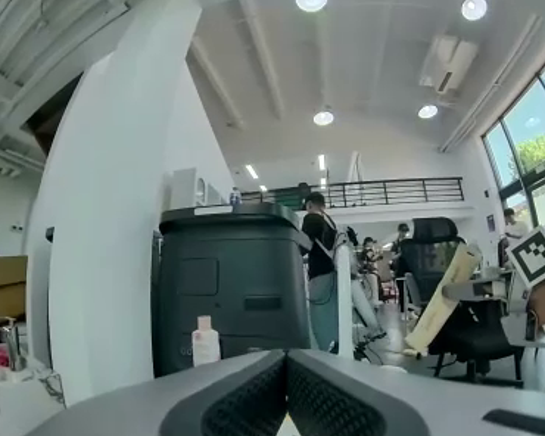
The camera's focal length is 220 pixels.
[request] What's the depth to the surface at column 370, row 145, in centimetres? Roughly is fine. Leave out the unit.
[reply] 604
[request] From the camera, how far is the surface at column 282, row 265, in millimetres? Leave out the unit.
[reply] 717
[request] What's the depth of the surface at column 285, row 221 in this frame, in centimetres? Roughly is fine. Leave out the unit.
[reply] 75
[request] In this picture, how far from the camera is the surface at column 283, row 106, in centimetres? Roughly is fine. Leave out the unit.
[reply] 620
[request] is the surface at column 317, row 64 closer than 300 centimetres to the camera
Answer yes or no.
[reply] No
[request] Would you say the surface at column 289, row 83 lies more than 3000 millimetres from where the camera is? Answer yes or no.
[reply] Yes
